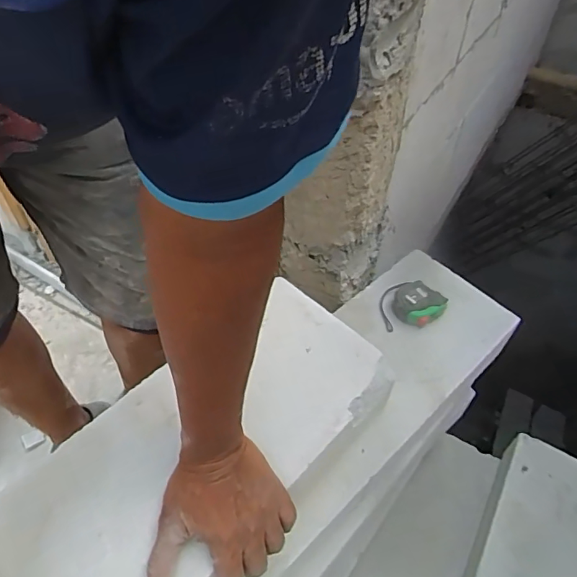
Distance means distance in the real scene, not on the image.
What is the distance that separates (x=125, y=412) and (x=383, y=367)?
0.30 m

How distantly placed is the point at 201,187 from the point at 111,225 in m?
0.35

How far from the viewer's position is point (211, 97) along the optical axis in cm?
17.8

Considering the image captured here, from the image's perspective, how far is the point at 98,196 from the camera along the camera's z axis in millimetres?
521

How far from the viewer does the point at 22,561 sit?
432 millimetres

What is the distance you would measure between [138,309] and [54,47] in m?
0.46

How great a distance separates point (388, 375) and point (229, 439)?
0.23 metres

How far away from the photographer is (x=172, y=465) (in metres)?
0.49

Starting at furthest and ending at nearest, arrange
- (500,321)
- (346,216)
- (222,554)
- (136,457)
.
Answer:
(500,321)
(346,216)
(136,457)
(222,554)

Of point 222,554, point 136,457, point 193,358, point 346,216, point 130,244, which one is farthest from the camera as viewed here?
point 346,216

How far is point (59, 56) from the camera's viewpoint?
191 mm

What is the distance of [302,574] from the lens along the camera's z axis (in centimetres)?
62.6

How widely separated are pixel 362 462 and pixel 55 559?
339 mm

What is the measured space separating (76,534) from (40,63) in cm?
42.0

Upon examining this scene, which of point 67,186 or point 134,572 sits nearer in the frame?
point 134,572

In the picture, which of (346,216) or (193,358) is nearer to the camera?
(193,358)

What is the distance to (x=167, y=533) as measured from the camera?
42.8cm

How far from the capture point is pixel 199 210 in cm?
24.3

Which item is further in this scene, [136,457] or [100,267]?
[100,267]

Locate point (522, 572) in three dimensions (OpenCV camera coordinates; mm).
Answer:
(403, 488, 842)

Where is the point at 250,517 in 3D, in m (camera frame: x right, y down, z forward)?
(-0.033, 0.201, 0.431)

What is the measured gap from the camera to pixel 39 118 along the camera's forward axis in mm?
233

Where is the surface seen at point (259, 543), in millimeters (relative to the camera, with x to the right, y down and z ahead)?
(-26, 226, 436)
